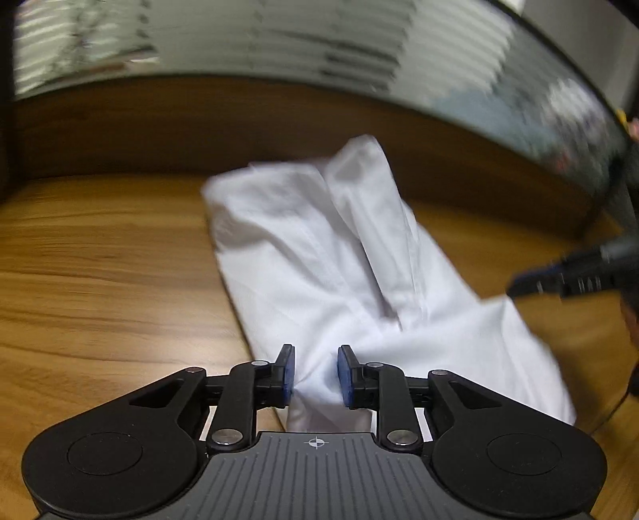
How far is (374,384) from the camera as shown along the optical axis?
97mm

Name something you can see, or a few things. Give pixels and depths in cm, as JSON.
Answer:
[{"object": "raised wooden back wall", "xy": [199, 124], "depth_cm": 29.8}]

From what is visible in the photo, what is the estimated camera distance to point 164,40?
0.724 ft

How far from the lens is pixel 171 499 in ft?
0.124

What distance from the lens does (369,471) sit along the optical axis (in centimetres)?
4.9

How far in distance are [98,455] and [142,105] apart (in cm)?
36.4

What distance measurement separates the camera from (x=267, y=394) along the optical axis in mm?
94

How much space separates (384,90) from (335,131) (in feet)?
0.269

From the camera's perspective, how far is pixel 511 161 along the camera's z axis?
37.9 centimetres

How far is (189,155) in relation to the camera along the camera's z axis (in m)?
0.320

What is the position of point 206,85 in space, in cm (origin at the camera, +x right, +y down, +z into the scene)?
(-12.6, -21.4, 26.9)

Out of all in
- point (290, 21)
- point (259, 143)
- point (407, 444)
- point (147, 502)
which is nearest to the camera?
point (147, 502)

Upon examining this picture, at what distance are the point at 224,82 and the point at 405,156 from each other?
0.797 feet

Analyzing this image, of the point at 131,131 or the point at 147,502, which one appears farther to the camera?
the point at 131,131

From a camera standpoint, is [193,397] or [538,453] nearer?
[538,453]

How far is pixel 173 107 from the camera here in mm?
277

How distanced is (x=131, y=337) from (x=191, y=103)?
0.261 metres

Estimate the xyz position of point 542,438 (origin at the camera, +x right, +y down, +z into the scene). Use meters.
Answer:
(0.053, 0.039, 0.048)
